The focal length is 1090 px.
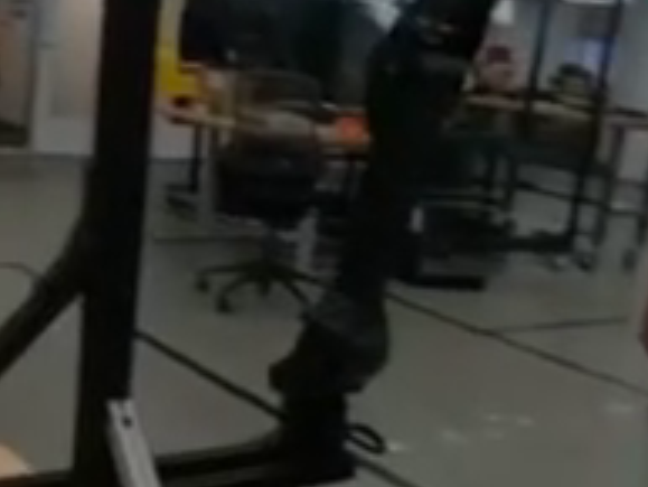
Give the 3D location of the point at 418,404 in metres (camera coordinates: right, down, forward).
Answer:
(0.343, 0.609, 4.105)

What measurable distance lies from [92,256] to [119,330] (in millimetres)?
64

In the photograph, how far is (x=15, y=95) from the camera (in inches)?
247.99

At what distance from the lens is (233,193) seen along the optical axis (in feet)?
18.242

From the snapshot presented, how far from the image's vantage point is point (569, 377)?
477.0 cm

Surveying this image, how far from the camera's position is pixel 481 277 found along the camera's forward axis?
610.3cm

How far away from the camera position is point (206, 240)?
6.083m

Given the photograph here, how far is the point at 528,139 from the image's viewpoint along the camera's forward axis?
234.86 inches

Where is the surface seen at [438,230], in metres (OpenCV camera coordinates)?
(0.598, -0.059, 6.035)

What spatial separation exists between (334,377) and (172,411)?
2.710 m

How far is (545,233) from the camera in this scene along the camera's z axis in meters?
6.099

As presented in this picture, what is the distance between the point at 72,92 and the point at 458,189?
2.310 metres

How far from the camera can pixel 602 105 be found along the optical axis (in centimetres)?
575.4

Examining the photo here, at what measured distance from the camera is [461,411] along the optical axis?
4.090m

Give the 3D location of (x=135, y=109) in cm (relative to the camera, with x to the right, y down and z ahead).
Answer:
(-14.1, -9.9, 81.3)
